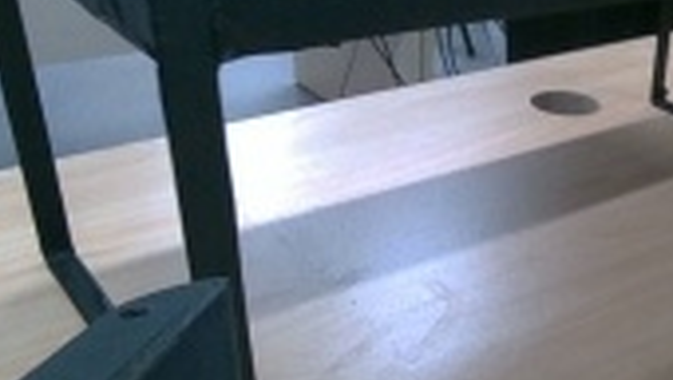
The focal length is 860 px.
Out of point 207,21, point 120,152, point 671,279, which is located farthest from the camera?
point 120,152

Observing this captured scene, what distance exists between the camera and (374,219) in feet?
1.662

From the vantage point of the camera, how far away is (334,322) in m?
0.408

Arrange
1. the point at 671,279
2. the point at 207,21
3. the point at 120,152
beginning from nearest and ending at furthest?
the point at 207,21, the point at 671,279, the point at 120,152

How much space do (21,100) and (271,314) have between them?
142mm

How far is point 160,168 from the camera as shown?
0.578 metres

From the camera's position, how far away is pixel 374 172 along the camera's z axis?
0.565 m

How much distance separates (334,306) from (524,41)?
1245mm

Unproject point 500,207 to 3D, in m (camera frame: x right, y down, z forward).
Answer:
(0.099, 0.010, 0.514)

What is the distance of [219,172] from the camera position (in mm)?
230

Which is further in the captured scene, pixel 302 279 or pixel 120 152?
pixel 120 152

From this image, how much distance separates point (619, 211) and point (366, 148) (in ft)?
0.598

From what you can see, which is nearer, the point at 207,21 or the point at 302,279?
the point at 207,21

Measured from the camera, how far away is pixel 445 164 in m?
0.578

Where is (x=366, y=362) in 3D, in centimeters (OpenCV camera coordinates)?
(1.4, 7.6, 37.9)

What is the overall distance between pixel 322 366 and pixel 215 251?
0.503 ft

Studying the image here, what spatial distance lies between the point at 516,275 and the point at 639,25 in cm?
95.0

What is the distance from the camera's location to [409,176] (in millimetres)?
561

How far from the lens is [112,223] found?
50.7cm

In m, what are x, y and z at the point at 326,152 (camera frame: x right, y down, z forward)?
(-0.004, -0.025, 0.598)

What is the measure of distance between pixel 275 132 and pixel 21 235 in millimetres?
190

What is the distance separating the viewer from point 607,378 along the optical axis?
359 mm
